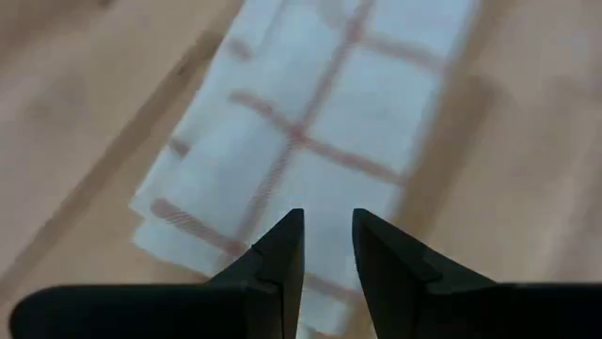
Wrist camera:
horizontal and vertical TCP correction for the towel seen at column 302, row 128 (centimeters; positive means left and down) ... +1.1, -2.5
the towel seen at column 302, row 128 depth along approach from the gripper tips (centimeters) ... 5.1
